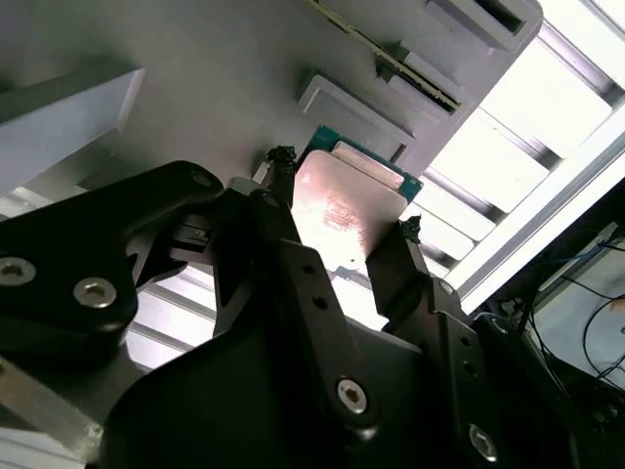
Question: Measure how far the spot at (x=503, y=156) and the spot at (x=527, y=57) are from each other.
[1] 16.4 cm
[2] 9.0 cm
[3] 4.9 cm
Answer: 3

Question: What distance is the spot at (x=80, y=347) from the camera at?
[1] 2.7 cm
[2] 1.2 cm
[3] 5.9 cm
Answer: 3

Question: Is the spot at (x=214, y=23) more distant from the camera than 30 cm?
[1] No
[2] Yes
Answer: 1

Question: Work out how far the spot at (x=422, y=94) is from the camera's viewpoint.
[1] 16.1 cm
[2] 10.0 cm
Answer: 1

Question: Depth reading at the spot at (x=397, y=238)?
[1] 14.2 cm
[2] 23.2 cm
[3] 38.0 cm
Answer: 1

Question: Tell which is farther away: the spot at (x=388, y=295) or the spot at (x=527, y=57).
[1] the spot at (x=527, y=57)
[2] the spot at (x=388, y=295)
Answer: 1

